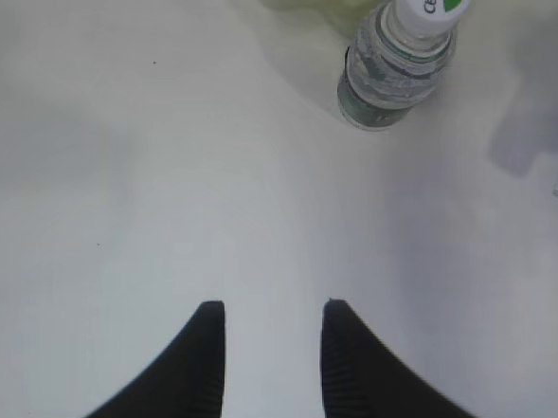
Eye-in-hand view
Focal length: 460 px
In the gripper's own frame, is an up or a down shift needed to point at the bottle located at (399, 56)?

up

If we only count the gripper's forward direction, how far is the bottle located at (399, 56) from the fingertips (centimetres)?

16.5 centimetres

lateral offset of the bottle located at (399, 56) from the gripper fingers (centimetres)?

right 6.9 centimetres

